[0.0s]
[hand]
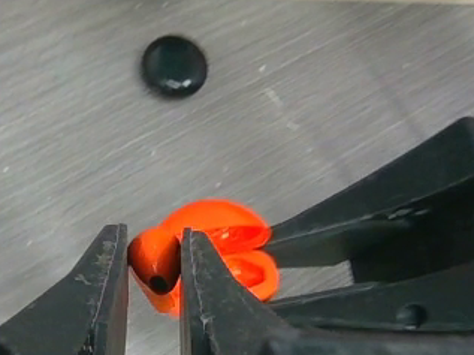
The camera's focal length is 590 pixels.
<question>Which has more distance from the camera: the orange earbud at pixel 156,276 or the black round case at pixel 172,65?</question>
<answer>Out of the black round case at pixel 172,65 and the orange earbud at pixel 156,276, the one further from the camera is the black round case.</answer>
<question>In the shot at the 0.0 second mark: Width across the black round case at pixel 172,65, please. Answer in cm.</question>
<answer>Width-wise, the black round case at pixel 172,65 comes in at 5.0cm.</answer>
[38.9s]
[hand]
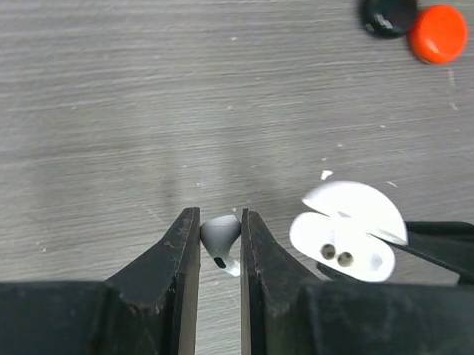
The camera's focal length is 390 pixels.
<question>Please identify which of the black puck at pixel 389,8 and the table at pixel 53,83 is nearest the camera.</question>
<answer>Of the two, the black puck at pixel 389,8 and the table at pixel 53,83, the one nearest the camera is the table.</answer>
